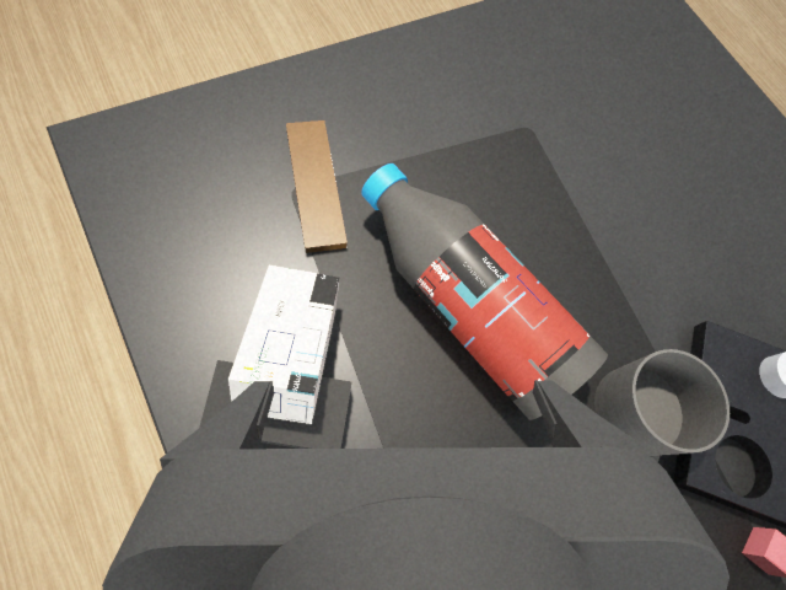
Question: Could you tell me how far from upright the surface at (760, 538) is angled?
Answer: 0 deg.

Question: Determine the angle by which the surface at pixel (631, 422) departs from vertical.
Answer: 1 deg.

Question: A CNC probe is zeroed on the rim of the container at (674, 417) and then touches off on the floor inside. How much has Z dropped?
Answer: 40 millimetres.

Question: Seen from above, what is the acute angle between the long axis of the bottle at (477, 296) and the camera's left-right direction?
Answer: 50 deg.

